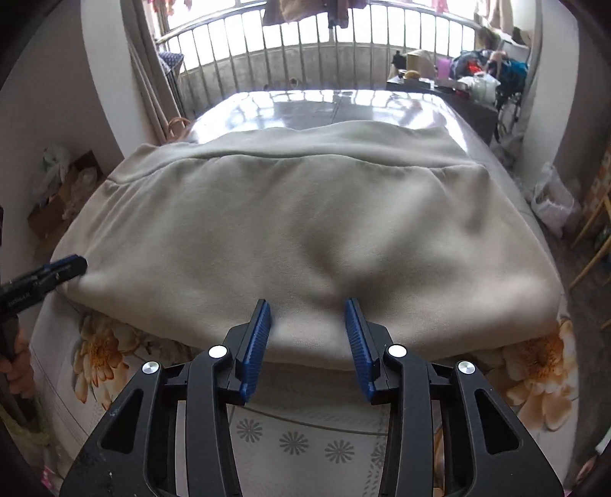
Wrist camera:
[request] what is distance of the spot at (x=183, y=225) to the camera
A: 4.6 cm B: 8.7 cm C: 30.2 cm D: 16.2 cm
[reply] D: 16.2 cm
[request] what is distance of the spot at (x=266, y=57) to the camera
A: 96.3 cm B: 61.8 cm C: 39.6 cm D: 150.1 cm
[reply] D: 150.1 cm
[request] Next: the spot at (x=204, y=67) or the spot at (x=245, y=445), which is closer to the camera?
A: the spot at (x=204, y=67) B: the spot at (x=245, y=445)
[reply] B: the spot at (x=245, y=445)
[request] How far is the spot at (x=245, y=445) located from the spot at (x=320, y=181)?
A: 4.6 cm B: 37.5 cm C: 9.2 cm D: 18.6 cm
[reply] D: 18.6 cm
[request] When you look at this picture and think about how far things are from the camera, which would you say is nearer, the spot at (x=217, y=275) or the spot at (x=418, y=361)?
A: the spot at (x=418, y=361) B: the spot at (x=217, y=275)
[reply] A: the spot at (x=418, y=361)
[request] Camera distance of the spot at (x=320, y=181)?
A: 17.0 cm B: 8.2 cm
[reply] A: 17.0 cm
